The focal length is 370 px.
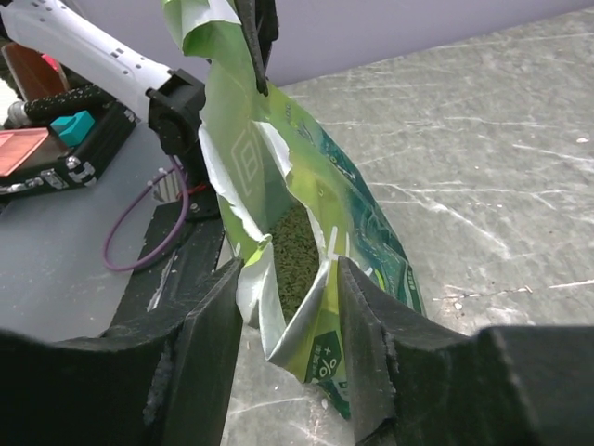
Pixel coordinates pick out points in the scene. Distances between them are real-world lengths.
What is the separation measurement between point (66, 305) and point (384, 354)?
1.691 feet

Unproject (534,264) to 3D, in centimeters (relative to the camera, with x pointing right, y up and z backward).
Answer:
(20.8, -3.9, -32.7)

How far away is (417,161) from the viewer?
46.3 centimetres

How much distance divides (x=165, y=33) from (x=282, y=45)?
0.226 metres

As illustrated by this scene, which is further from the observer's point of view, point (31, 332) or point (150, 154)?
point (150, 154)

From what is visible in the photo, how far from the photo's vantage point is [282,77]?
2.455 ft

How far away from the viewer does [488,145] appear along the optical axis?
44.6cm

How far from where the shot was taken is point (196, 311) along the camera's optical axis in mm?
89

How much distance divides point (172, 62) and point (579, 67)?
2.294ft

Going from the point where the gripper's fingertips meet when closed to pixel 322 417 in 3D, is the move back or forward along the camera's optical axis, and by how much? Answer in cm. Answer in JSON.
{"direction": "forward", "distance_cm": 14.2}

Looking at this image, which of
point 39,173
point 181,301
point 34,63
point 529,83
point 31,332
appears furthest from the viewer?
point 34,63

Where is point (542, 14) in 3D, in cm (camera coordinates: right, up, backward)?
(42.6, 36.9, -64.4)

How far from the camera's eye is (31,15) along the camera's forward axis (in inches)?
16.77

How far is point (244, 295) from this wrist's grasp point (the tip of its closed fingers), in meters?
0.024

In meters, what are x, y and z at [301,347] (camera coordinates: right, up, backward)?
(-0.001, -0.048, -0.138)

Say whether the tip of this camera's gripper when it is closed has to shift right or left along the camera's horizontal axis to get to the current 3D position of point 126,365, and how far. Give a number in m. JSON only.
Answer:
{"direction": "left", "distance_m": 0.021}

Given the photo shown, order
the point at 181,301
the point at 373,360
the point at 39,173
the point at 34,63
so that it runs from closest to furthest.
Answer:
the point at 373,360 → the point at 181,301 → the point at 39,173 → the point at 34,63

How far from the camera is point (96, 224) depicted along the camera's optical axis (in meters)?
0.569

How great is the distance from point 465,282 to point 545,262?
7.2 centimetres

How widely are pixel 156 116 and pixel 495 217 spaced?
0.415 m

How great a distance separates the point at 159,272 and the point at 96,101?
0.461 metres

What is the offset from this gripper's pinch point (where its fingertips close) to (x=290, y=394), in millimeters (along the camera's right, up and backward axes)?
(-6, -129, -161)

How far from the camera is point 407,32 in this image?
2.219 feet

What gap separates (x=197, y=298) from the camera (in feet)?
0.325

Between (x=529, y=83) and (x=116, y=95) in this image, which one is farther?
(x=529, y=83)

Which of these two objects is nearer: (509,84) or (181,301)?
(181,301)

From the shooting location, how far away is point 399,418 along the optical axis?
6.3cm
